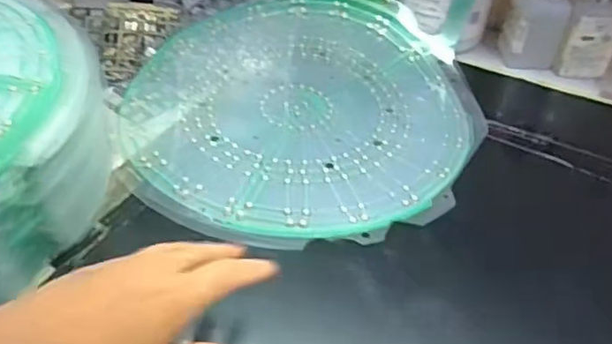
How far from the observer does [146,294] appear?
0.283 m

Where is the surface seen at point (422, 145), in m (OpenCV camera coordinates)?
(0.110, -0.025, 0.554)

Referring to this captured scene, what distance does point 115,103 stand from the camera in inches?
22.65

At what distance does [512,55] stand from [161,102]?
0.391 m

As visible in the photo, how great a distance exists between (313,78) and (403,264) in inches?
10.04

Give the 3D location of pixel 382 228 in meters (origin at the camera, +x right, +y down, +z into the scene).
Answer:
(0.062, 0.045, 0.469)

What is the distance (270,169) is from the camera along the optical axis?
51.4 centimetres

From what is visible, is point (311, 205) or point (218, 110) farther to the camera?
point (218, 110)

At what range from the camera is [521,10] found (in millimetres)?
637

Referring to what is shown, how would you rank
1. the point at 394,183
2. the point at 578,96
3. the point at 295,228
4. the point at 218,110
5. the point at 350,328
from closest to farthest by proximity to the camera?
the point at 350,328 → the point at 295,228 → the point at 394,183 → the point at 218,110 → the point at 578,96

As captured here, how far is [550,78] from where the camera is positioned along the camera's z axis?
65.8 cm

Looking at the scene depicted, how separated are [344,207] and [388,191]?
4.4 centimetres

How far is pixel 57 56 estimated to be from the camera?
1.461 ft

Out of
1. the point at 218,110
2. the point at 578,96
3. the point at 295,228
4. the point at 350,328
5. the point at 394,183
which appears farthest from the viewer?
the point at 578,96

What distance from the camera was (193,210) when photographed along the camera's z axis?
47.0cm

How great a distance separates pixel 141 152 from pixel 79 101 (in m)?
0.102

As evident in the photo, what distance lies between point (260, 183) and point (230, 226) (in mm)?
56

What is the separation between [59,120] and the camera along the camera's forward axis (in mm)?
402

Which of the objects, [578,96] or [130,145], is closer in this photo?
[130,145]

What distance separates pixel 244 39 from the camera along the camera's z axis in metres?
0.658

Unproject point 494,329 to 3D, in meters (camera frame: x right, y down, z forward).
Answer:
(0.128, 0.107, 0.396)

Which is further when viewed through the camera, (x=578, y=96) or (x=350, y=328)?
(x=578, y=96)

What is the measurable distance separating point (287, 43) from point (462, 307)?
367mm
